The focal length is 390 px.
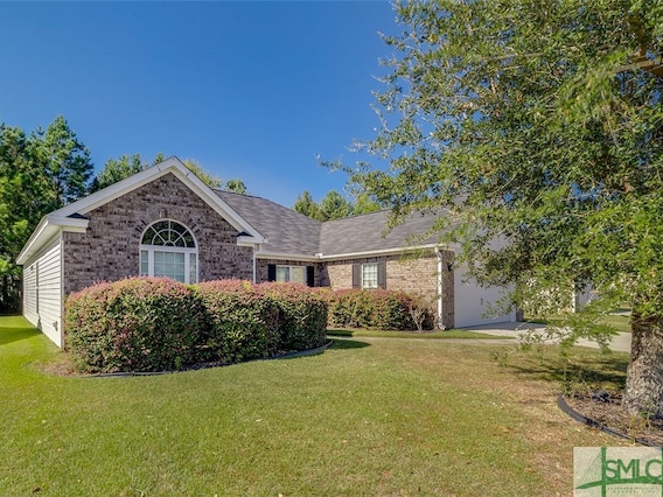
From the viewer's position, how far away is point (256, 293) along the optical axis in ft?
29.7

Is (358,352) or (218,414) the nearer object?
(218,414)

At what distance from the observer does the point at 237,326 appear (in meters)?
8.59

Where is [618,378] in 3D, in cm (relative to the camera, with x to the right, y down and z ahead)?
(565, 257, 783)

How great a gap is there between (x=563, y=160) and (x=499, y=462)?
3.43 meters

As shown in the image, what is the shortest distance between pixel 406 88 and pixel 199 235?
802 cm

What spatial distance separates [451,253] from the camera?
1527 cm

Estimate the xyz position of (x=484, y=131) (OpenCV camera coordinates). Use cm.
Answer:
(212, -162, 542)

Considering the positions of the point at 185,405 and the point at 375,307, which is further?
the point at 375,307

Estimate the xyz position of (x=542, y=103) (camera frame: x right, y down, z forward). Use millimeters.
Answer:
(2462, -1702, 4614)

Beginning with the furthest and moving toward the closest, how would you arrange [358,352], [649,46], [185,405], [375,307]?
[375,307], [358,352], [185,405], [649,46]

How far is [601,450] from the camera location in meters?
4.45

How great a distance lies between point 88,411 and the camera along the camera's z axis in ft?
17.5

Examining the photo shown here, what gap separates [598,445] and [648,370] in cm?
145

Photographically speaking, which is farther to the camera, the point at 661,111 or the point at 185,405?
the point at 185,405

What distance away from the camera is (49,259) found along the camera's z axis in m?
12.0

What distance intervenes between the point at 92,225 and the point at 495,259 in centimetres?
982

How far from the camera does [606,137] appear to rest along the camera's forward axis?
14.5 feet

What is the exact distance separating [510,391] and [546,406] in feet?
2.68

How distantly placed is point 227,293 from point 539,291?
20.6 ft

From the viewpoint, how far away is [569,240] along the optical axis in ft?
14.6

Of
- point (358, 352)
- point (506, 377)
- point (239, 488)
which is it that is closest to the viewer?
point (239, 488)

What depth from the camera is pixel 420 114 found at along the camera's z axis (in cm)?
637
